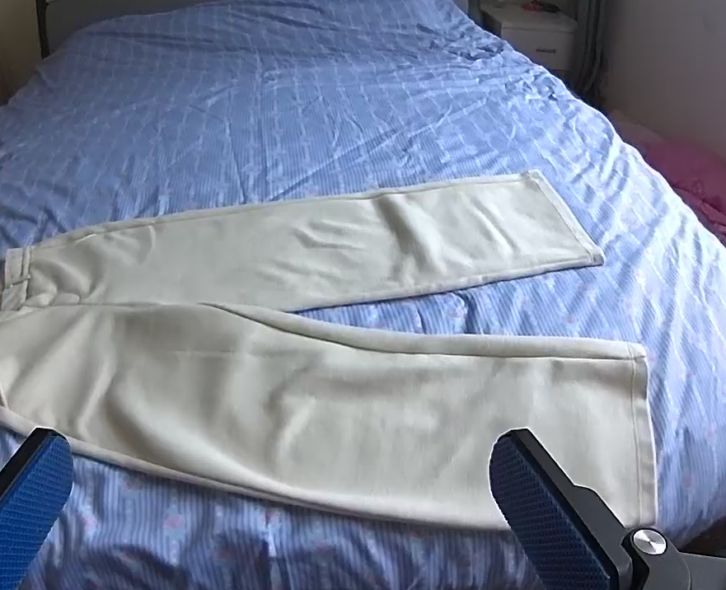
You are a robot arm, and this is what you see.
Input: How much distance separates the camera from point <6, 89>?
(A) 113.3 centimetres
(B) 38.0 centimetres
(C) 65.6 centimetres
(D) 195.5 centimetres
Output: D
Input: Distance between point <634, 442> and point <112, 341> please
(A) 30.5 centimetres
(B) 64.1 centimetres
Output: B
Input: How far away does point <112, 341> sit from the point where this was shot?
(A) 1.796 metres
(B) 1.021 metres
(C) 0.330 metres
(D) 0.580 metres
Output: D
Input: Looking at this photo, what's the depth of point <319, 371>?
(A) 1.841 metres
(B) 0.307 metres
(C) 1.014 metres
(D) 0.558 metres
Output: D
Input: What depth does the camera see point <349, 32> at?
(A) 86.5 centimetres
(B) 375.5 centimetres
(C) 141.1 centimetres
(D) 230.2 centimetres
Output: C
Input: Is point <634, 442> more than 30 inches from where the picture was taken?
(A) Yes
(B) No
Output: B
